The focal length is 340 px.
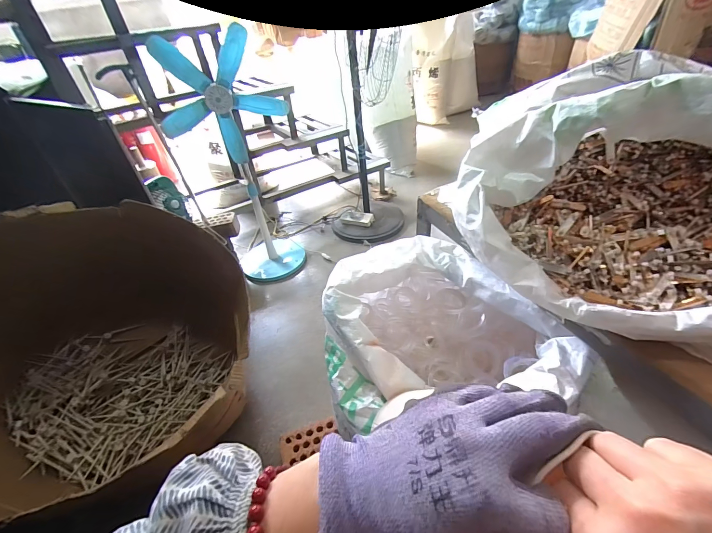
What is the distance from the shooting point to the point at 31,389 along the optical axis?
3.557ft

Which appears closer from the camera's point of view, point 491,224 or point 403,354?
point 491,224

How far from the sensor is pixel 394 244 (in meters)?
0.673

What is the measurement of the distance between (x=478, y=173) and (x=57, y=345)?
4.949 ft

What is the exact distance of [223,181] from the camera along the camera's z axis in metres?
2.444

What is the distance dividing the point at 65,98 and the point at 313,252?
129.0 centimetres

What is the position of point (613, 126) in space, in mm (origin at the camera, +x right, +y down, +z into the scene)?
(338, -184, 447)

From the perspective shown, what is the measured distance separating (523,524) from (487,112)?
898mm

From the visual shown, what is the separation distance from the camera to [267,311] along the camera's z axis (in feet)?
5.007

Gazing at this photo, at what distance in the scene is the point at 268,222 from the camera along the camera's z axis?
5.894ft

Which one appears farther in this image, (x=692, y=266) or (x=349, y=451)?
(x=692, y=266)

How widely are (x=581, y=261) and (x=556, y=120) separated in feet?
0.646

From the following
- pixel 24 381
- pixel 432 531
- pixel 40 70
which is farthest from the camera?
pixel 40 70

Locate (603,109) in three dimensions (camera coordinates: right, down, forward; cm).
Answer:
(31.7, -20.1, 43.5)

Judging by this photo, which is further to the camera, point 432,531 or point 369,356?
point 369,356

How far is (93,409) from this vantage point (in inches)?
42.11

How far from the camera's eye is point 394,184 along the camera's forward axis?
254.8cm

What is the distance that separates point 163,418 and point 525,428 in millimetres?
1195

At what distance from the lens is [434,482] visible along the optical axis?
0.517 ft

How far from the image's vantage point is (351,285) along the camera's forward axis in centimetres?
56.5

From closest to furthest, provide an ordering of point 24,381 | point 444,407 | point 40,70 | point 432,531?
point 432,531 < point 444,407 < point 24,381 < point 40,70

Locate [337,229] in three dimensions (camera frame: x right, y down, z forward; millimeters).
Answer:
(-109, -226, 2055)

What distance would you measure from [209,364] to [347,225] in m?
1.109
